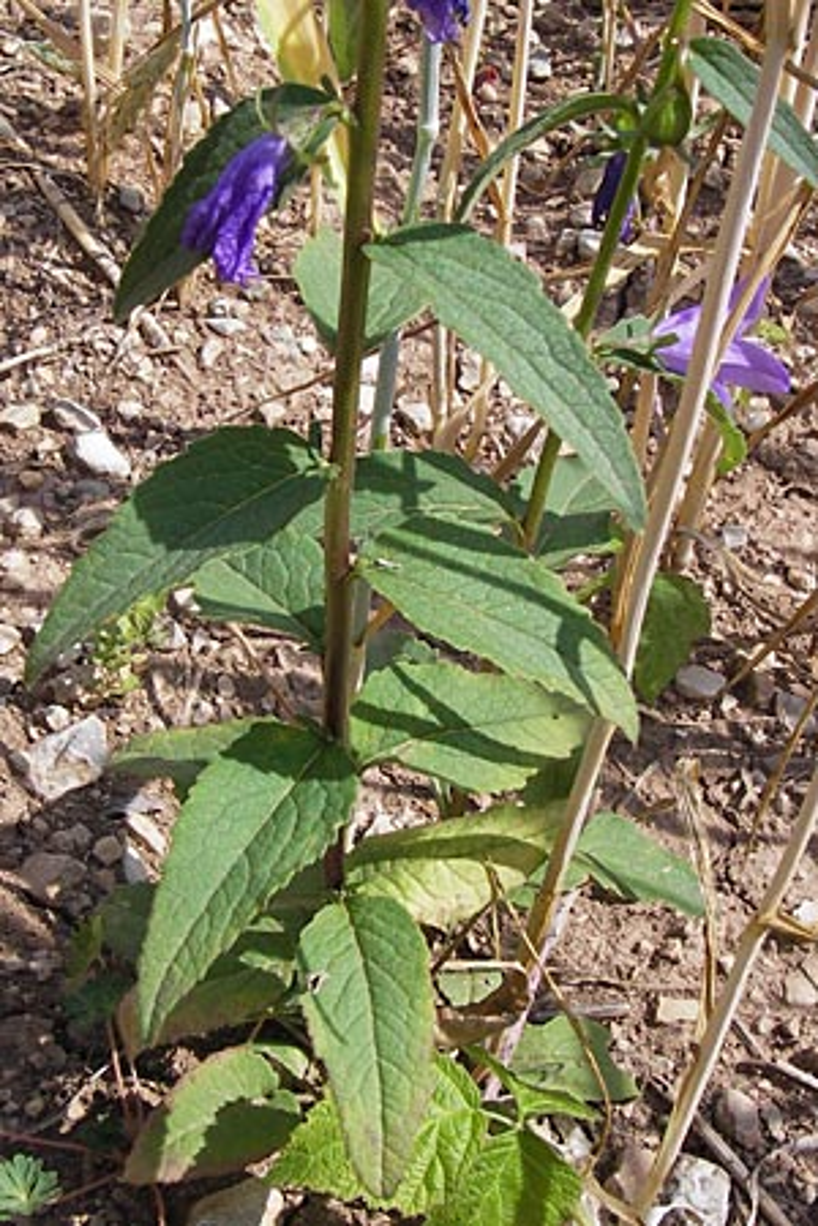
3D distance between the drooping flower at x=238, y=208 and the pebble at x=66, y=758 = 10.7 inches.
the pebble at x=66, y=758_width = 0.6 inches.
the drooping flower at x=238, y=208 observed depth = 19.4 inches.
